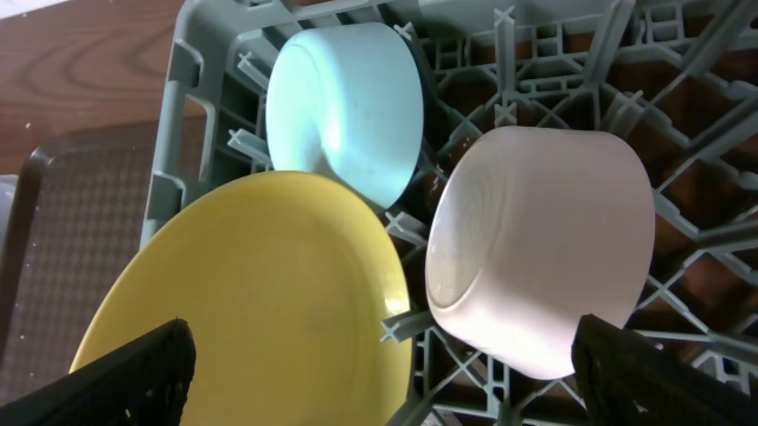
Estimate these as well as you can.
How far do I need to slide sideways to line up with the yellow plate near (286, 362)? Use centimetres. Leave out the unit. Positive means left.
4.8
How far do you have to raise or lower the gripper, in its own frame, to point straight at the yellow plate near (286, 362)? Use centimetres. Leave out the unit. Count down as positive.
8.5
